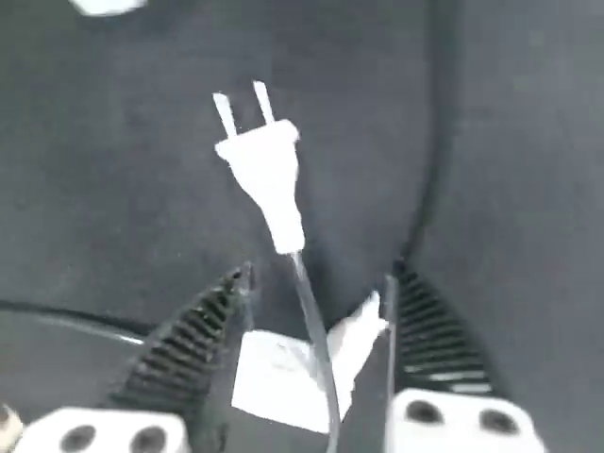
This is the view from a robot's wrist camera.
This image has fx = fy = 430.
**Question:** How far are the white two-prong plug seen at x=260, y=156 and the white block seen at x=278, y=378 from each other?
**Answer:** I get 8.6 centimeters.

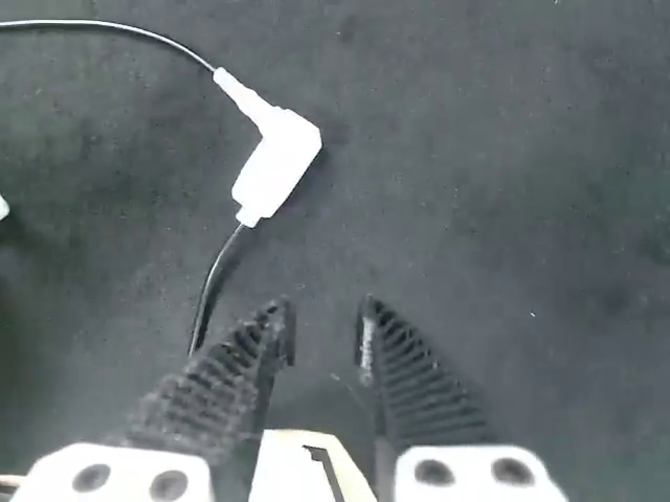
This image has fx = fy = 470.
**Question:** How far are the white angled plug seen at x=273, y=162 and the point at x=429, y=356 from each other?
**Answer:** I get 13.4 centimeters.

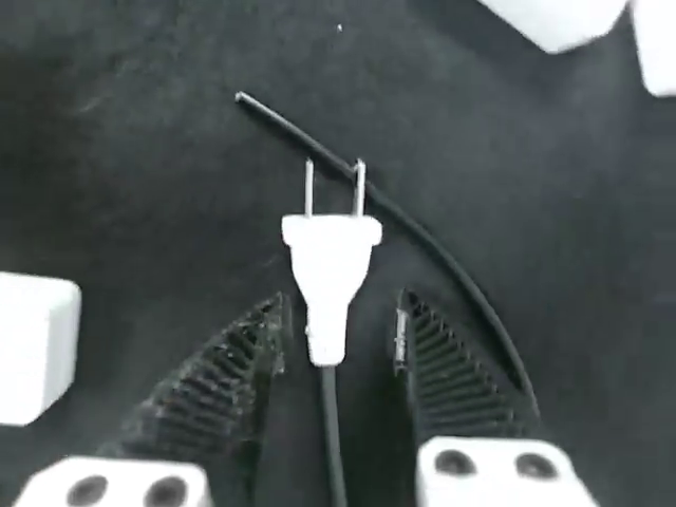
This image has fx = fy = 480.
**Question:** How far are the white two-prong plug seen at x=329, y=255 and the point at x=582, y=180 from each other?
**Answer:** I get 7.2 centimeters.

